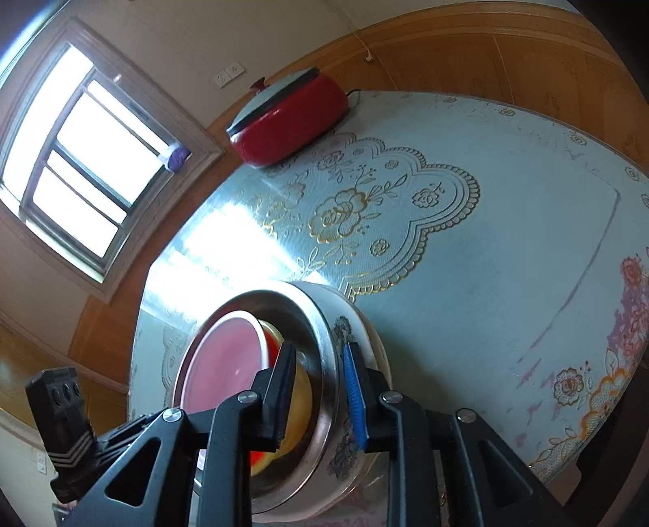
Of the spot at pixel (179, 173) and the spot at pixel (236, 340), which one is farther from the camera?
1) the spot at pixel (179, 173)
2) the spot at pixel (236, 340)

1

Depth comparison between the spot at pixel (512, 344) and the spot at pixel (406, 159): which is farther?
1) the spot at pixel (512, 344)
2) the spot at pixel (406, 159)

2

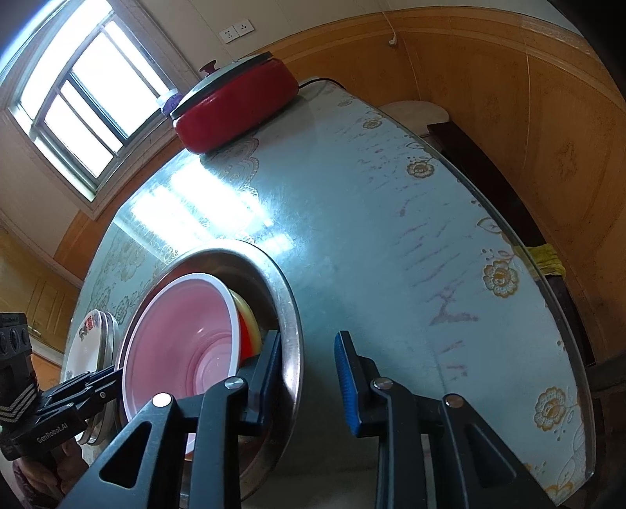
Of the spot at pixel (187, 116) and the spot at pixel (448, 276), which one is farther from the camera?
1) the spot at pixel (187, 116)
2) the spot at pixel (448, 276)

1

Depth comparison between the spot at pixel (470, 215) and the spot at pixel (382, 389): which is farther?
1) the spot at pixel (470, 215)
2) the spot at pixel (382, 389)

1

